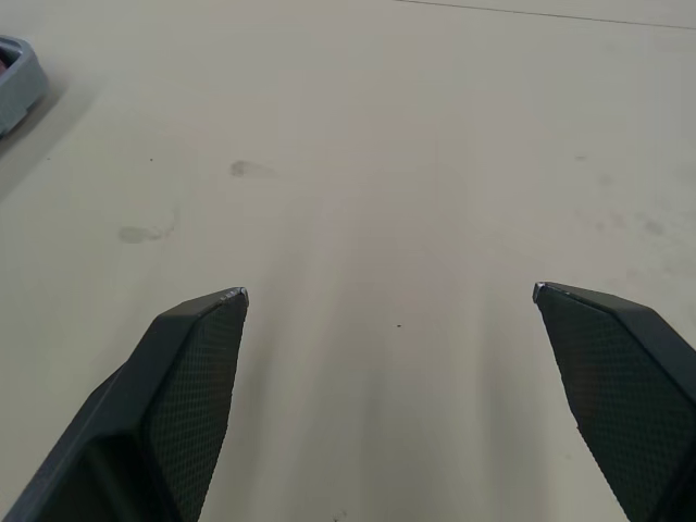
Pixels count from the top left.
Question: In terms of distance to the camera, which is greater: the surface at 374,246 or the case at 16,71?
Answer: the case at 16,71

Question: What's the 3D distance the surface at 454,504 to the surface at 124,253? Use centimetres. No need to be exact. Say it as you would aloud.
Answer: fourteen centimetres

Question: How much more depth does the surface at 468,411 have than the surface at 570,312? Use centimetres. No need to be exact. Say it as you would aloud.
Answer: four centimetres

Question: Give the 3D distance separating the surface at 570,312 and the case at 16,71. Use centimetres. No need to be exact. Say it as you would aloud.
Answer: twenty-five centimetres

